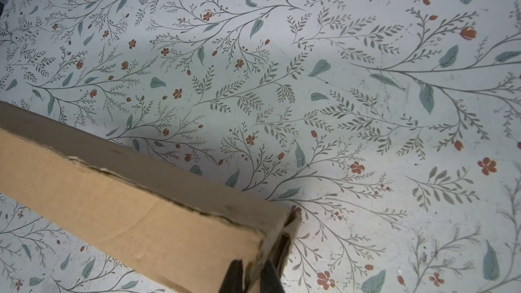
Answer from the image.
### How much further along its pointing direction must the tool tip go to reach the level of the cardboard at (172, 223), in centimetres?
About 3.3 centimetres.

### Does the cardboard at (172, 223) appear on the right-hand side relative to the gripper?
No.

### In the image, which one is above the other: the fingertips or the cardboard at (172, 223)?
The cardboard at (172, 223).

